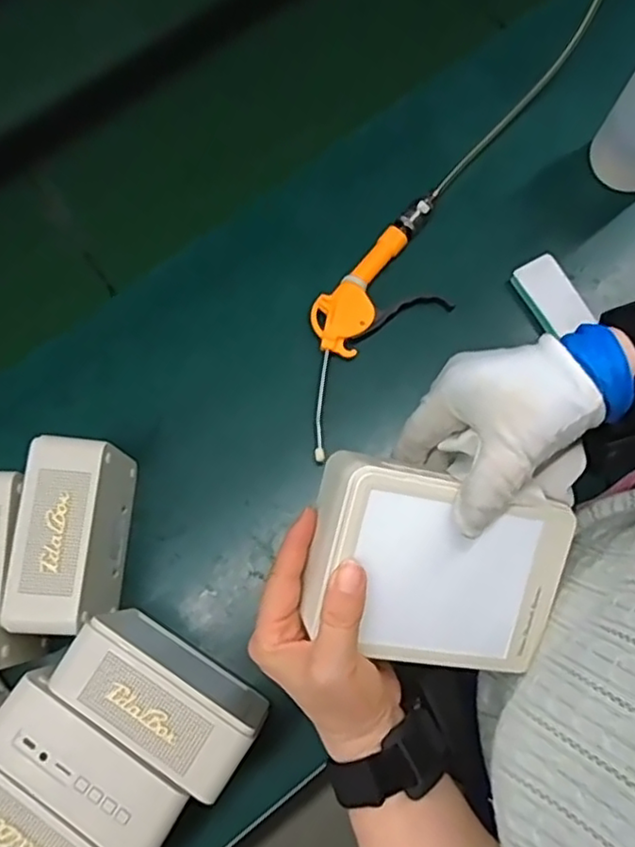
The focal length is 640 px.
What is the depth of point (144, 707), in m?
0.442
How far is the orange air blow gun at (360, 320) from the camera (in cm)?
58.1
